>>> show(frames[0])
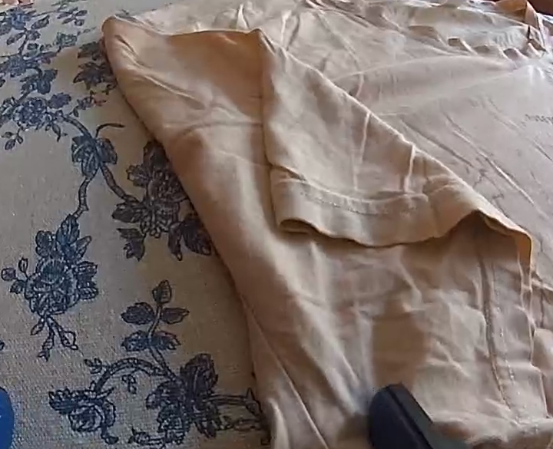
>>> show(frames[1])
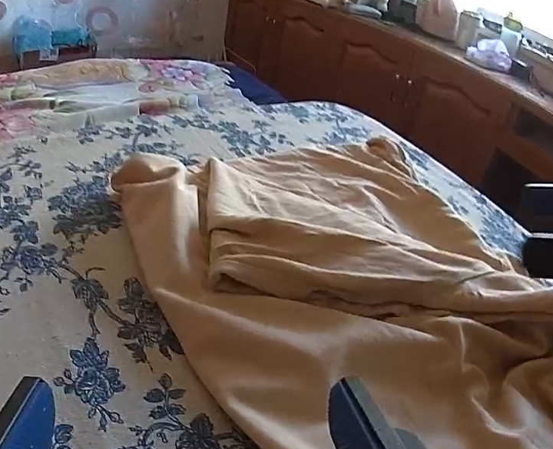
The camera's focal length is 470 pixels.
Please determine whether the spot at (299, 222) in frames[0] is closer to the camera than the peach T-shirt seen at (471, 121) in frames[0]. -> yep
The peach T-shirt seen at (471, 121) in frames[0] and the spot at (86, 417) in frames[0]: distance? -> About 212 mm apart.
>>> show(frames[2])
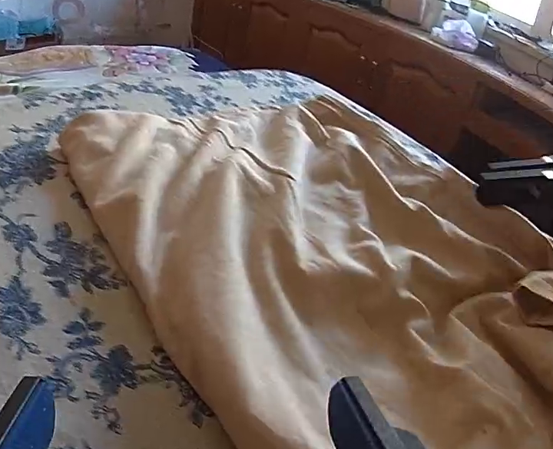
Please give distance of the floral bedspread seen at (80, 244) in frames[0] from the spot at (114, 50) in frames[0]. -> About 115 mm, straight-line.
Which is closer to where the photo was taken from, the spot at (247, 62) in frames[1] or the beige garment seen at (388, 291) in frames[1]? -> The beige garment seen at (388, 291) in frames[1] is nearer.
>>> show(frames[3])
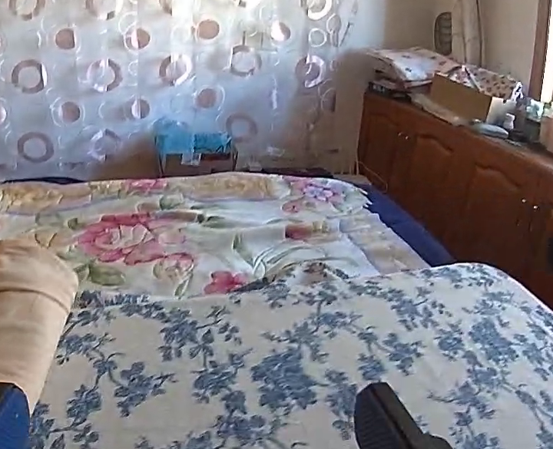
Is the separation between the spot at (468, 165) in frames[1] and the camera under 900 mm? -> nope
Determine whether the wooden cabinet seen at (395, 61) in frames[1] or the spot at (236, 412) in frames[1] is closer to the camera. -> The spot at (236, 412) in frames[1] is closest.
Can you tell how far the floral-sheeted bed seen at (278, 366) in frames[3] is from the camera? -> Its depth is about 354 mm.
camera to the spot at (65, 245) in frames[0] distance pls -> About 136 mm from the camera.
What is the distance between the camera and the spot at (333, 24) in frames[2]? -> Around 1600 mm.
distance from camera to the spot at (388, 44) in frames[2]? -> About 1460 mm from the camera.
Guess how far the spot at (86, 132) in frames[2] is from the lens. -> About 292 mm.
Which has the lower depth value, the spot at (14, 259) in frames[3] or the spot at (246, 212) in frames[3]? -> It looks like the spot at (14, 259) in frames[3] is nearer.
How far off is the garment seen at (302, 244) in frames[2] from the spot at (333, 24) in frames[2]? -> Straight line: 1552 mm.
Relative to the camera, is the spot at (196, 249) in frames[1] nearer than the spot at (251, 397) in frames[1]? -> nope
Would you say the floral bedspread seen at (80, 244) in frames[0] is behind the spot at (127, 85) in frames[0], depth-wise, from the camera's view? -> nope
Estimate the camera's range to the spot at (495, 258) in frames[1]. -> The spot at (495, 258) in frames[1] sits about 324 mm away.
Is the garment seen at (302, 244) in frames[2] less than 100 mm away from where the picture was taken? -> nope
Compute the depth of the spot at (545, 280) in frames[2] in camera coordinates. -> Its depth is about 233 mm.
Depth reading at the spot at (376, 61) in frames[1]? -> About 1594 mm from the camera.
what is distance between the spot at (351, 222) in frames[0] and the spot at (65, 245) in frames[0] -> Somewhere around 92 mm.
